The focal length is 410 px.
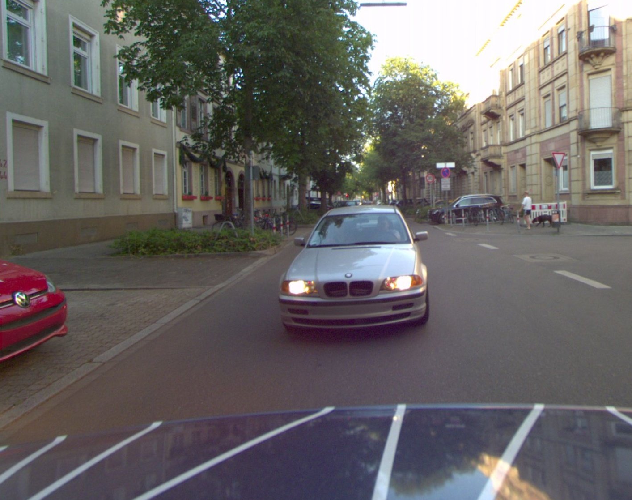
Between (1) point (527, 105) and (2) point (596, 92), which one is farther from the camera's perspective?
(1) point (527, 105)

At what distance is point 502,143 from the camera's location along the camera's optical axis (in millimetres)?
26381

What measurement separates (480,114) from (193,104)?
73.8 feet

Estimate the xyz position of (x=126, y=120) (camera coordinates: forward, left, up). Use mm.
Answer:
(17840, 7258, 5265)

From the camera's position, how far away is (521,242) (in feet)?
43.3

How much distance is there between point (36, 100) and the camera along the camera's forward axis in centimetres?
1340

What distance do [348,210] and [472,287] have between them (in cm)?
1964

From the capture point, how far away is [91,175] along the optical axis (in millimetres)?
16155

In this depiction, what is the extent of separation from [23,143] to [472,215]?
1754 cm

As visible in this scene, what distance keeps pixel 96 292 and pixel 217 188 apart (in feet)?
68.0

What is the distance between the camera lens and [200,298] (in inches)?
313

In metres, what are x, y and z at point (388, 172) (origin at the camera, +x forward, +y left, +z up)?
(52.67, -10.06, 10.26)

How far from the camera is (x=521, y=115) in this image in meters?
23.8

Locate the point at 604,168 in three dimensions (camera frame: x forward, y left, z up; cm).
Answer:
(1903, -1573, 426)

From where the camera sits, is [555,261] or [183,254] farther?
[183,254]

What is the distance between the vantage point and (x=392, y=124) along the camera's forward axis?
115 ft

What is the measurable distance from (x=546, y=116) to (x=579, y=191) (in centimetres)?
584

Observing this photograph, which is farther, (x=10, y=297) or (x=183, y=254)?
(x=183, y=254)

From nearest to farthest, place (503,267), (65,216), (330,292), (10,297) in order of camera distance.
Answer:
(330,292) → (10,297) → (503,267) → (65,216)

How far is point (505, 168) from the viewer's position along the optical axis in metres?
26.5

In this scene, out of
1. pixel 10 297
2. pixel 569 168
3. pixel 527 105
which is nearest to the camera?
pixel 10 297

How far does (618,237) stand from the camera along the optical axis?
13.5 metres

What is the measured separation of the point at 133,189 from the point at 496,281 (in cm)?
1601
